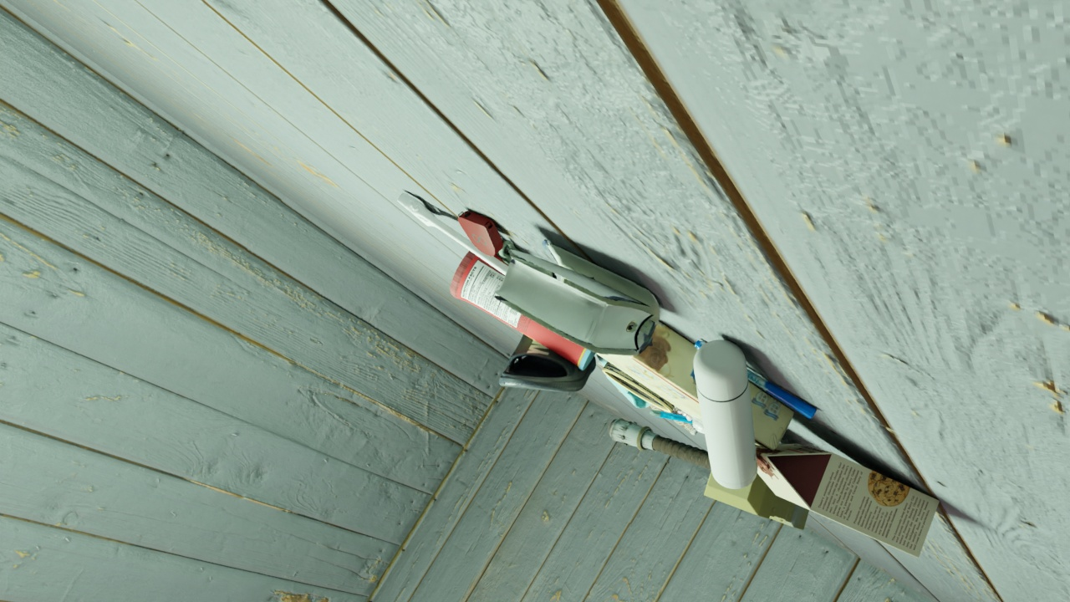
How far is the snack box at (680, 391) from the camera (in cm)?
94.3
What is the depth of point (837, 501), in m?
0.873
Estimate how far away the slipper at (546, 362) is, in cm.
113.3
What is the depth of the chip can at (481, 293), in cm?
105.6
